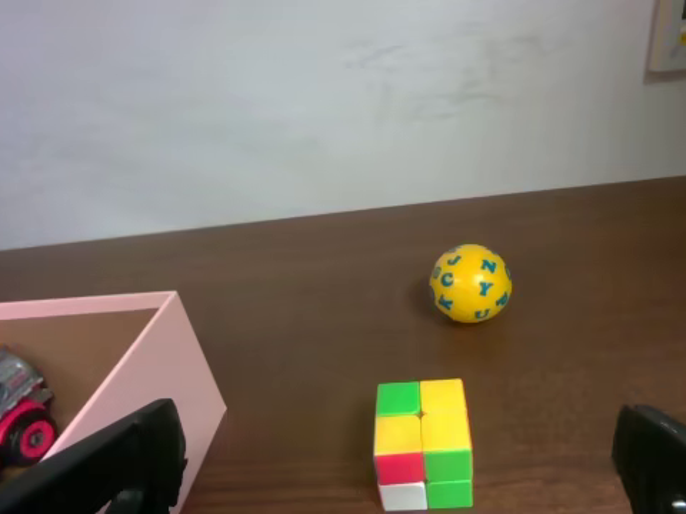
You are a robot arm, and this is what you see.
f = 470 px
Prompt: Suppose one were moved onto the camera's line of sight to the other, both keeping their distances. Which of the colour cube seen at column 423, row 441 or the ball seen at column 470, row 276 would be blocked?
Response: The ball.

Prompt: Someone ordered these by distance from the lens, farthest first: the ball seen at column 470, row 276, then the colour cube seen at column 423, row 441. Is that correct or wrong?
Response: Correct.

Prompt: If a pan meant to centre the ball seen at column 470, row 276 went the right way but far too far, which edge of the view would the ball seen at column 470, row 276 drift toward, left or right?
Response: Left.

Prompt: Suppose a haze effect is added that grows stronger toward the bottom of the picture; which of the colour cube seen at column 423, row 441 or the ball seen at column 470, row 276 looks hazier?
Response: The colour cube.

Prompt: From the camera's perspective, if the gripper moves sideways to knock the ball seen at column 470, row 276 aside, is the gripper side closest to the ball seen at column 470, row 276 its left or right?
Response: Right.

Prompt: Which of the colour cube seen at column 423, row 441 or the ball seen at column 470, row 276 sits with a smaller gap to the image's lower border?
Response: The colour cube.

